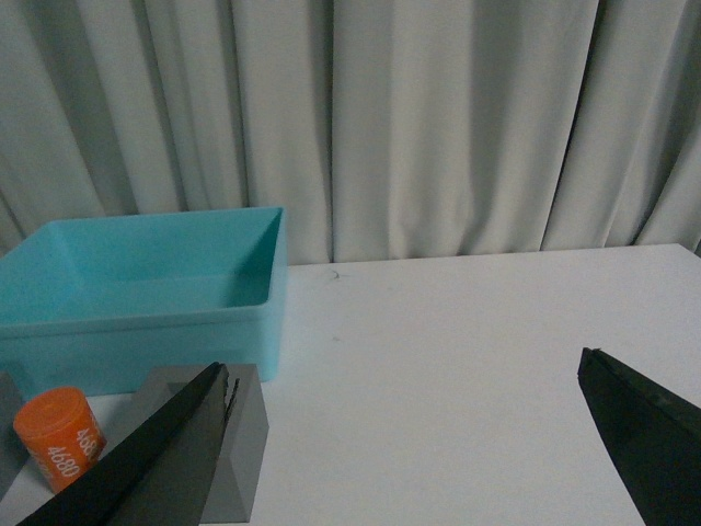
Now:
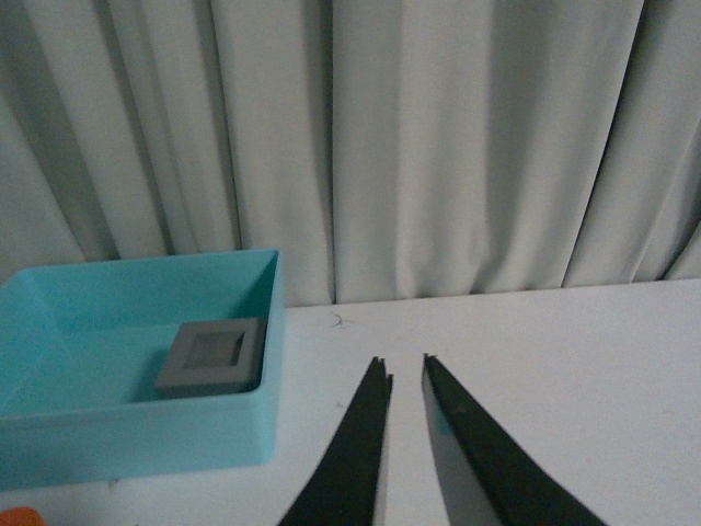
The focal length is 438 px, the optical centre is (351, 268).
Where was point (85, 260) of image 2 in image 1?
[107, 215]
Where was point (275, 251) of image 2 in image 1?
[279, 208]
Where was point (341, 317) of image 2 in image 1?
[338, 272]
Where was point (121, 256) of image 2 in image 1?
[139, 212]
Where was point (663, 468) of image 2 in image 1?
hidden
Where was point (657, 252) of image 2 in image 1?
[626, 220]
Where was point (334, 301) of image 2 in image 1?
[332, 260]
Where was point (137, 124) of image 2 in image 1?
[160, 89]
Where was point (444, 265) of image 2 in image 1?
[432, 228]
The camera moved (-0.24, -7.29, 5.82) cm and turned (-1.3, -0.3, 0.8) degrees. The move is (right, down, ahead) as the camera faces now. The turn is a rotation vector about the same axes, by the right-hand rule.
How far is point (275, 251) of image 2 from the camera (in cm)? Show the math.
Same point in image 1: (279, 208)
Lens distortion: small
Corrected for the turn = (279, 208) rotated by (1.3, 0.3, -0.8) degrees = (280, 199)
Shift in y = 199 − 251 = -52 px
Pixels from centre = 199 − 268 = -69 px
Depth = (focal length × move down − pixels from centre × move ahead) ÷ shift = (438 × (-7.29) − (-69) × 5.82) ÷ (-52) = (-3193.02 − (-401.58)) ÷ (-52) = -2791.44 ÷ (-52) = 53.7 cm
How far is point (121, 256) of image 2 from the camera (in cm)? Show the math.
Same point in image 1: (139, 212)
Lens distortion: small
Corrected for the turn = (139, 212) rotated by (1.3, 0.3, -0.8) degrees = (140, 205)
Shift in y = 205 − 256 = -51 px
Pixels from centre = 205 − 268 = -63 px
Depth = (focal length × move down − pixels from centre × move ahead) ÷ shift = (438 × (-7.29) − (-63) × 5.82) ÷ (-51) = (-3193.02 − (-366.66)) ÷ (-51) = -2826.36 ÷ (-51) = 55.4 cm
